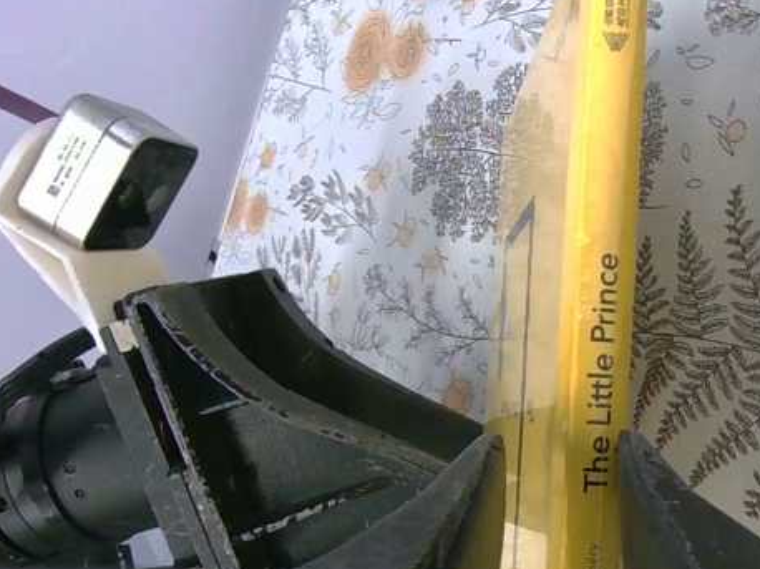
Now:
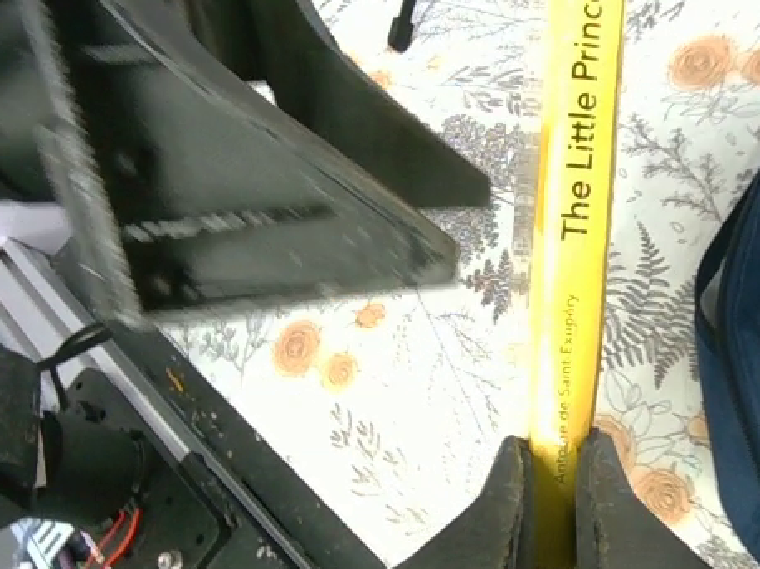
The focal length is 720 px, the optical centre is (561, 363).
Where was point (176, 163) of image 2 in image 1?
moved
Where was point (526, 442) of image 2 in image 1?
moved
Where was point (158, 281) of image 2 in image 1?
moved
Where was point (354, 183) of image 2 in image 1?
moved
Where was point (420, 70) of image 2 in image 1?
[456, 9]
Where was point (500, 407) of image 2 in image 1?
hidden
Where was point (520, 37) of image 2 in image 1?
out of view
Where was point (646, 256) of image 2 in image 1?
out of view
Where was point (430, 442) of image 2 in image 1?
out of view
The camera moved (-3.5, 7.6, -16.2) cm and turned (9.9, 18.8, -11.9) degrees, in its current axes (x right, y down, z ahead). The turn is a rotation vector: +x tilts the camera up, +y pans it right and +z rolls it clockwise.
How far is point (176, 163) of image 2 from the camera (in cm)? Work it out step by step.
In image 1: it moved, so can't triangulate
Estimated depth ~ 17.3 cm
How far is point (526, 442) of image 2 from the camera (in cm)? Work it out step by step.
In image 1: it moved, so can't triangulate
Estimated depth ~ 13.5 cm
